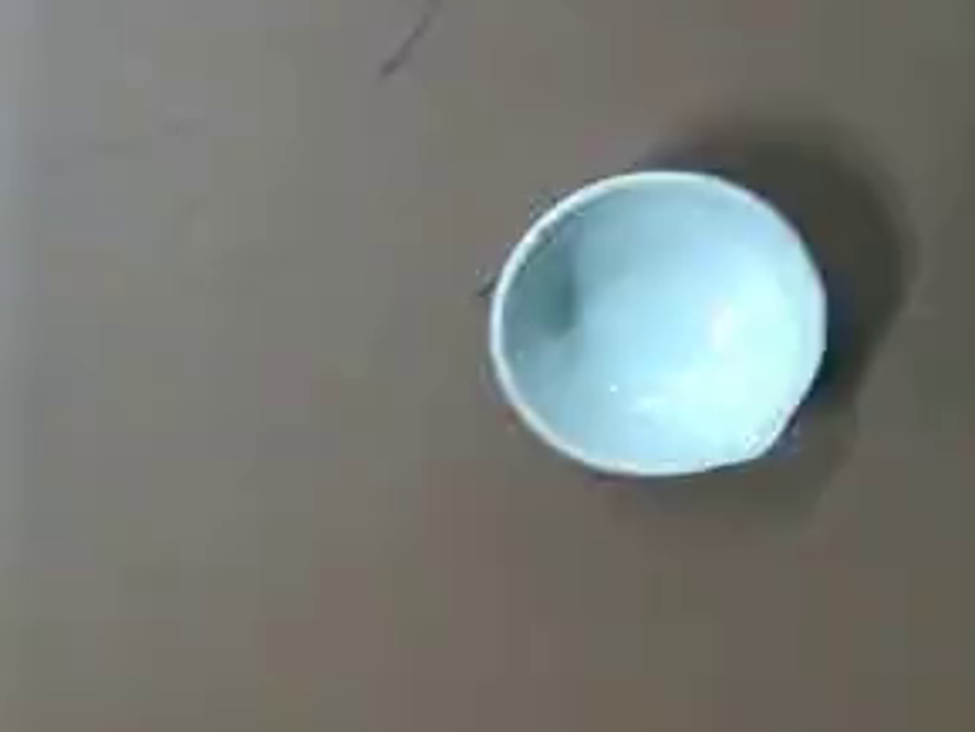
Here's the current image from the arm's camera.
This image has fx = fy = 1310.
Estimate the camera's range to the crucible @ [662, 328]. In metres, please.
~0.282 m
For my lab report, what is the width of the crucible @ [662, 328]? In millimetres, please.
~67 mm
